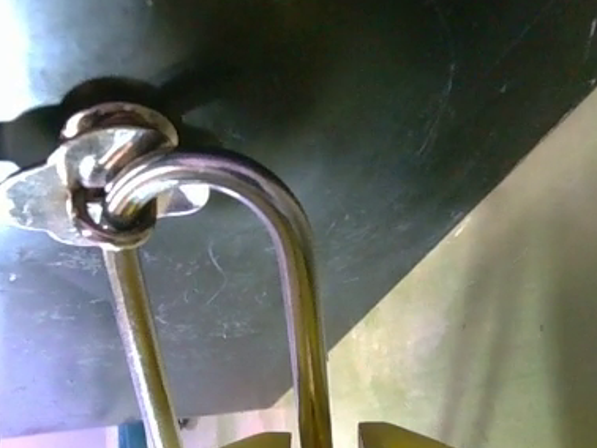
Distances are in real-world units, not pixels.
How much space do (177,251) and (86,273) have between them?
0.047 ft

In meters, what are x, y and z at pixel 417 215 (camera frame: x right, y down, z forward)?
(0.019, -0.001, 0.096)

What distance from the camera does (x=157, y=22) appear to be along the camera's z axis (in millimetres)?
56

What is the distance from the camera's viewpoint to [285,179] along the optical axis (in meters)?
0.08

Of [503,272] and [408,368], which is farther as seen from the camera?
[408,368]

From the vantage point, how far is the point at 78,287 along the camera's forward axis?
0.10 metres

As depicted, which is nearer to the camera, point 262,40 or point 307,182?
point 262,40

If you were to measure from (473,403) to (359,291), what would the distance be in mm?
31

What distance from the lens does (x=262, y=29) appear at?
0.06m

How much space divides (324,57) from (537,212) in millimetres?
41

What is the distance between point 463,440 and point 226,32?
76mm

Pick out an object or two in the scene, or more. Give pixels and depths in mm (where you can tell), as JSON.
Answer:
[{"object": "hasp ring", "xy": [112, 179]}, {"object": "thin silver shackle", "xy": [302, 297], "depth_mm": 76}]

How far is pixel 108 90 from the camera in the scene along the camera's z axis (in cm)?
6.2

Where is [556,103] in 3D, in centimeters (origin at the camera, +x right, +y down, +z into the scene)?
(3.3, -1.6, 7.8)

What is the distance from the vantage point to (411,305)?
4.49 inches

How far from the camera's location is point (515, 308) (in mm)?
89

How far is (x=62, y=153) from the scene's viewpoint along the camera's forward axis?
0.07 m
